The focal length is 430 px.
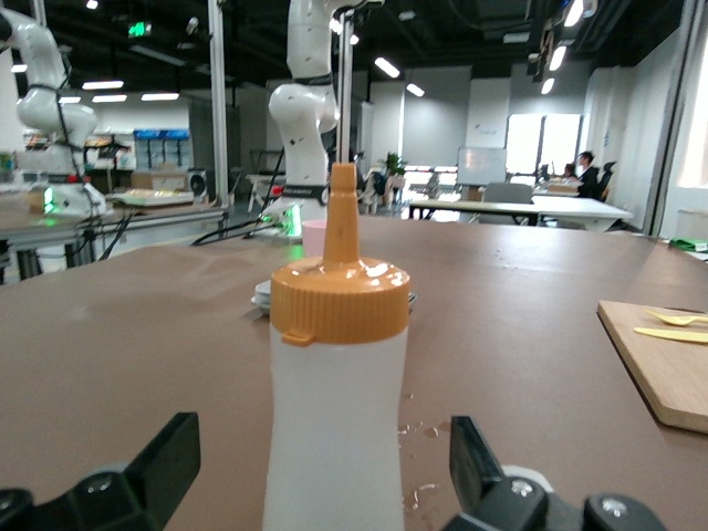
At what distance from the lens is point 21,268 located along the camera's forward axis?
1359 millimetres

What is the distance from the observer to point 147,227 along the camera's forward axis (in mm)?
1674

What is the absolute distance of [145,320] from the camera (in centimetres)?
54.1

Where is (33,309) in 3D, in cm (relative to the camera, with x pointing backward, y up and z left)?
(-56.5, -5.6, 43.1)

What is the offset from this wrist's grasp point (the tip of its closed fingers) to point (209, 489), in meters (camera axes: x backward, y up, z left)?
(-0.101, -0.079, 0.081)

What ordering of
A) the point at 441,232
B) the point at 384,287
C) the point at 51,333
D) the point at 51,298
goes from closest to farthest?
the point at 384,287, the point at 51,333, the point at 51,298, the point at 441,232

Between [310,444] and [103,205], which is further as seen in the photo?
[103,205]

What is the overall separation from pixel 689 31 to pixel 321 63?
122.2 cm

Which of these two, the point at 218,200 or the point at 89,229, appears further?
the point at 218,200

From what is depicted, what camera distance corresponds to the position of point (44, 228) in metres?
1.335

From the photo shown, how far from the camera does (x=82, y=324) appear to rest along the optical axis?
0.520m

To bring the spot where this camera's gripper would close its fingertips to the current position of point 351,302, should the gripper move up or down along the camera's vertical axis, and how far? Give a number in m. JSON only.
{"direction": "up", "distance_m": 0.049}

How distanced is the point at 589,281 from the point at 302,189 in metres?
0.716

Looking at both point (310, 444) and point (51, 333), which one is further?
point (51, 333)

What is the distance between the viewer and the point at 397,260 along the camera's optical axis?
958 mm

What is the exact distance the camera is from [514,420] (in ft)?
1.149

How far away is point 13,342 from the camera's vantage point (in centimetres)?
46.4

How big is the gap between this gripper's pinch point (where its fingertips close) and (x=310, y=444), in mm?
15

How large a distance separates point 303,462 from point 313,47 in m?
1.060

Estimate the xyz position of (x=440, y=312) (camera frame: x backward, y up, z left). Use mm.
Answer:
(-619, -65, -121)

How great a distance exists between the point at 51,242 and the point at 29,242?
0.208 feet

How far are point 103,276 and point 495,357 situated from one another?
0.654 meters

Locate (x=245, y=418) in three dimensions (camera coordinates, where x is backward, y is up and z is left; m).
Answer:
(-0.340, -0.121, 0.089)

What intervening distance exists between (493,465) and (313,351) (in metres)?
0.064

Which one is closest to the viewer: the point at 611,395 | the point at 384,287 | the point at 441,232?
the point at 384,287

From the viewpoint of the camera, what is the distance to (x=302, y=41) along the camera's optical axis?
1016 millimetres

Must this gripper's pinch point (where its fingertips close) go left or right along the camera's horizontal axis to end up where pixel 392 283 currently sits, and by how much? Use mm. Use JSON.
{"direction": "right", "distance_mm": 23}
